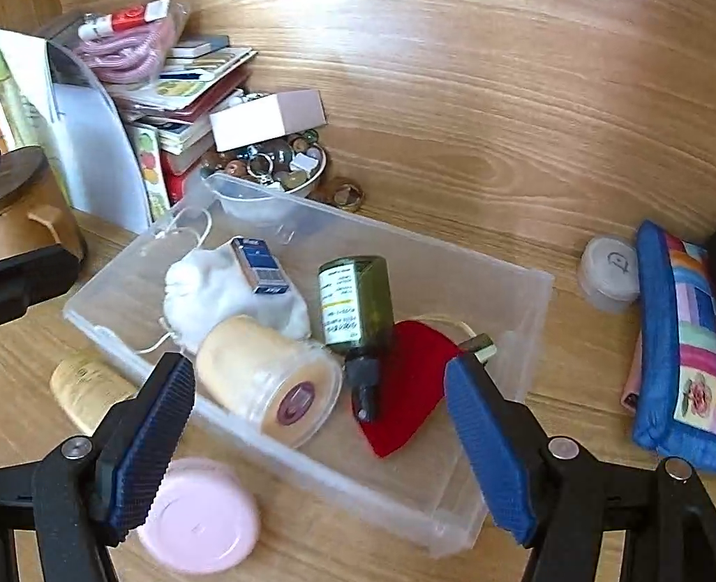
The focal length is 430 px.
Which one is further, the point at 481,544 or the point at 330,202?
the point at 330,202

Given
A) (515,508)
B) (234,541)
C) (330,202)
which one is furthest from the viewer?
(330,202)

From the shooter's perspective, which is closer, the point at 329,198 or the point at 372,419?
the point at 372,419

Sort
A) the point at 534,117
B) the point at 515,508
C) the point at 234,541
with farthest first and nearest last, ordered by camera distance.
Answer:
the point at 534,117 → the point at 234,541 → the point at 515,508

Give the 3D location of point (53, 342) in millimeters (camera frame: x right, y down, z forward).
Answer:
(-246, 48, 287)

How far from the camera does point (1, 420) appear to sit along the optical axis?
0.234 meters

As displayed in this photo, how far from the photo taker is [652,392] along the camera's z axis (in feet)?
0.708

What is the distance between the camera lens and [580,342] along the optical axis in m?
0.303

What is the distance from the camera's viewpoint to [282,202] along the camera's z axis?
0.298 m

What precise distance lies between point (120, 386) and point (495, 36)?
35.8 cm

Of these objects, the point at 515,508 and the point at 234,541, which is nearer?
the point at 515,508

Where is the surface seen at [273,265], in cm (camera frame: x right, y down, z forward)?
(-5.9, -1.8, 29.6)

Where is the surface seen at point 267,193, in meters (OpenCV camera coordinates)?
(-0.065, -0.070, 0.299)

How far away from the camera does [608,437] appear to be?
9.84 inches

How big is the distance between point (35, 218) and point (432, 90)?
0.331 m

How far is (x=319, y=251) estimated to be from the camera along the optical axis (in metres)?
0.319

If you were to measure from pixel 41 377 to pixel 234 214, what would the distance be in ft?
0.689

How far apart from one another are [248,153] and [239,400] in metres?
0.228

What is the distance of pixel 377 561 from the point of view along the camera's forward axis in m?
0.206

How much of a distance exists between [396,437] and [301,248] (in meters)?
0.162

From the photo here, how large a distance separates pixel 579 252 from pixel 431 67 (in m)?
0.211

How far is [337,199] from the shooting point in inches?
15.54

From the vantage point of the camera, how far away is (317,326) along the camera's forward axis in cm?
30.8
